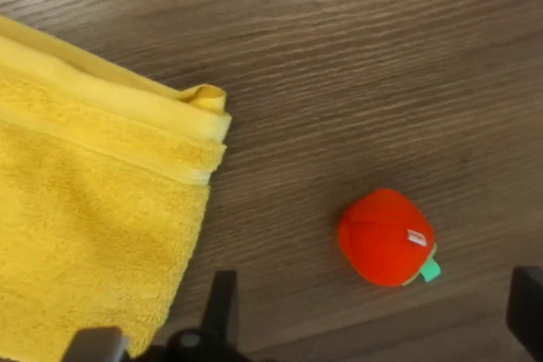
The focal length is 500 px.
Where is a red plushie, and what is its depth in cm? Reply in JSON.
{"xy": [380, 240], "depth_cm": 27.6}
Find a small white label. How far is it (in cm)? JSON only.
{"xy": [417, 237], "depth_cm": 27.2}
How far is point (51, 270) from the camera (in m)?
0.28
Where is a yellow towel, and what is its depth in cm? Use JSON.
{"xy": [38, 185], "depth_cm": 27.1}
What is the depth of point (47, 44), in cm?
25.9
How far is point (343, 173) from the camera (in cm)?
30.1
